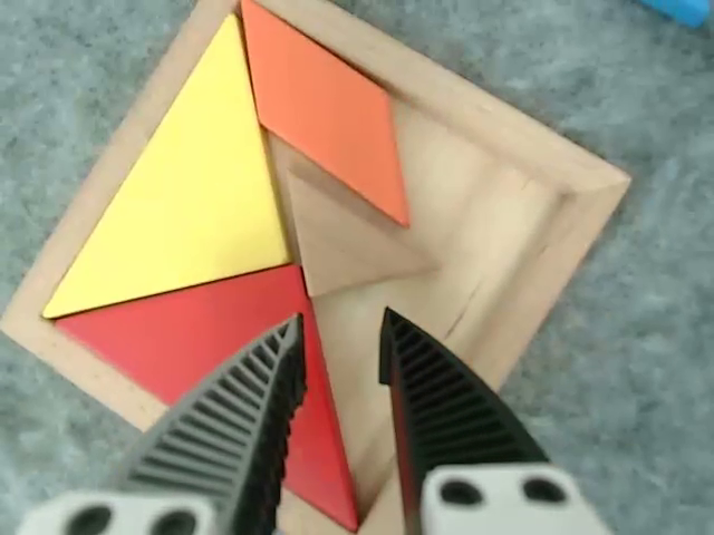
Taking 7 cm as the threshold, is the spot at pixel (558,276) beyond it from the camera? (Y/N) Y
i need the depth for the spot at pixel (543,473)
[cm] 7.5
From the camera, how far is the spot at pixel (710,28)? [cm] 12.0
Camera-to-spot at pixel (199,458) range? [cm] 8.1
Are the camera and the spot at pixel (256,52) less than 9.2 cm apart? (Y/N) N
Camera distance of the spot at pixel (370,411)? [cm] 12.6
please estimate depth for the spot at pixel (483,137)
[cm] 12.0
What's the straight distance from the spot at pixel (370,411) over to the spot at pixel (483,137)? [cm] 7.2
